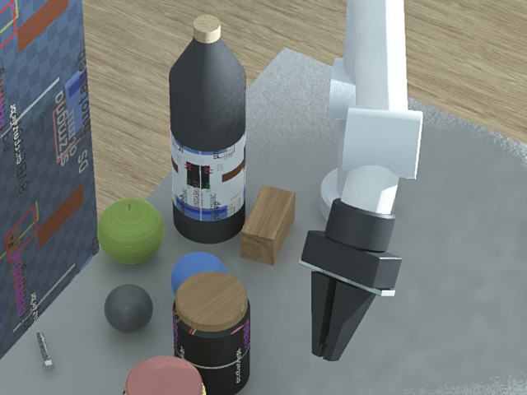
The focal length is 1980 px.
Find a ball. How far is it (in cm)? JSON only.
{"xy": [128, 309], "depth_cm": 225.0}
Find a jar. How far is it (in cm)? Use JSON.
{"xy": [214, 330], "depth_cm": 213.3}
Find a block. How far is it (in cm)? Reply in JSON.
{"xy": [268, 225], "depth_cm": 234.9}
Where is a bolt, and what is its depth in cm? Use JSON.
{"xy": [45, 354], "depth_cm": 225.3}
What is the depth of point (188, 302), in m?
2.146
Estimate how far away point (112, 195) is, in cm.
358.8
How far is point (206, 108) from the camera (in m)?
2.230
